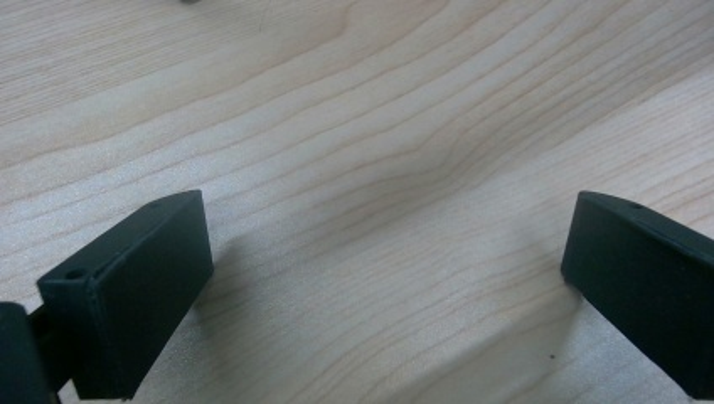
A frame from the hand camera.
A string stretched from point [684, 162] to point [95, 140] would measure 0.23 meters.
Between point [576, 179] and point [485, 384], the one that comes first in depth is point [485, 384].
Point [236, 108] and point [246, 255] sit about 0.06 meters from each other.
